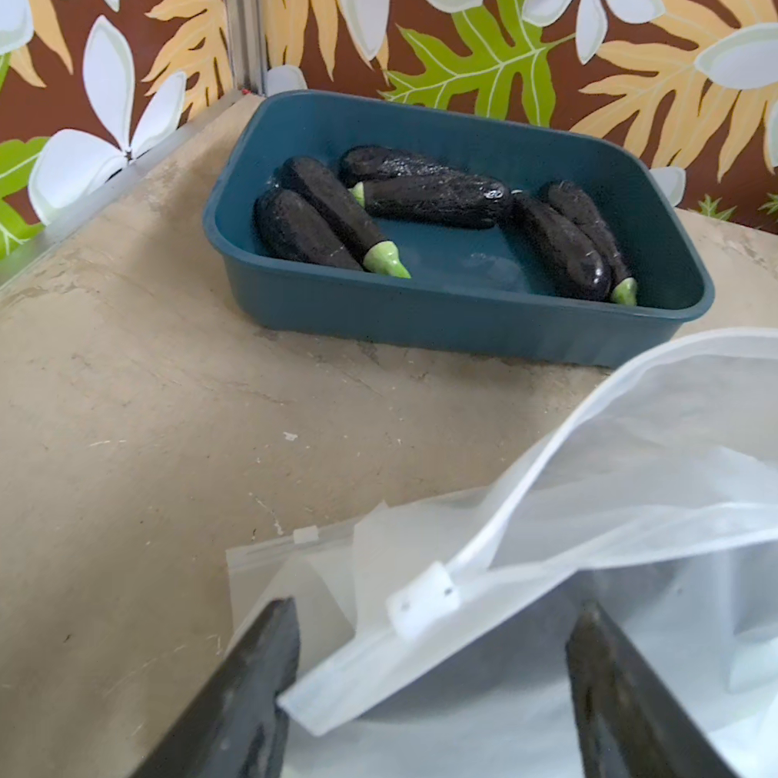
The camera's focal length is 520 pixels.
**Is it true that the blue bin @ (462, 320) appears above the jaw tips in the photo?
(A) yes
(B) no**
A

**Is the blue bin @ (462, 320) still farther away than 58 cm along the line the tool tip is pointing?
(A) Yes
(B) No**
B

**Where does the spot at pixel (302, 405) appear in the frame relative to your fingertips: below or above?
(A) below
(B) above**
B

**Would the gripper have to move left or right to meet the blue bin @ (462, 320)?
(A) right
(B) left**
A

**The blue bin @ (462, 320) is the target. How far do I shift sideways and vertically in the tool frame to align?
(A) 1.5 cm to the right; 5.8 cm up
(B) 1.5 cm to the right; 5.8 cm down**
B

